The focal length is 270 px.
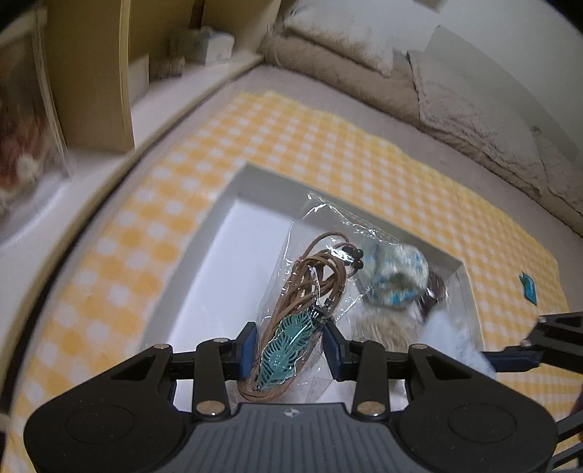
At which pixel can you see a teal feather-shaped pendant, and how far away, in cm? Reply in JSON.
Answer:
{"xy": [282, 345], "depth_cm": 13.4}

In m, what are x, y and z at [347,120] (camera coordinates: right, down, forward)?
(0.130, -0.344, 0.570)

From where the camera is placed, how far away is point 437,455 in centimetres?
4.1

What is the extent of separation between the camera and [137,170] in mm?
287

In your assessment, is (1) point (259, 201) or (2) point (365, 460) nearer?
(2) point (365, 460)

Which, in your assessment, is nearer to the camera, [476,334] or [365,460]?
[365,460]

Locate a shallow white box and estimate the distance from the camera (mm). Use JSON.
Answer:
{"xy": [204, 269], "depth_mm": 241}

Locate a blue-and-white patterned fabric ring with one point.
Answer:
[395, 278]

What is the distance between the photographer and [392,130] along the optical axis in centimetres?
64.8

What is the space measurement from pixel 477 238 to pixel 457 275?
222 millimetres

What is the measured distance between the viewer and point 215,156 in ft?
1.118

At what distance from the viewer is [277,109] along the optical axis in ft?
1.575

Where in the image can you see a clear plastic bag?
[321,262]

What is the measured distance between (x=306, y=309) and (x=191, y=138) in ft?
1.075

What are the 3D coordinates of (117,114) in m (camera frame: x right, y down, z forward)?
(-0.194, -0.169, 0.221)

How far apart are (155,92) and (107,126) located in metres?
0.208

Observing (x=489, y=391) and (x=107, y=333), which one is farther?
(x=107, y=333)

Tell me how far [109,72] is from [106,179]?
0.400 feet

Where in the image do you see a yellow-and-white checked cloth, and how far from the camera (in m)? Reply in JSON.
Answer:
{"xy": [291, 127], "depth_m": 0.457}

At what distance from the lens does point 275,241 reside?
11.43 inches

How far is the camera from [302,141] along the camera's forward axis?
17.31 inches

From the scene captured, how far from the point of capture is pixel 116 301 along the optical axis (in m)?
0.198

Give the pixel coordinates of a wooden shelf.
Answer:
(95, 65)
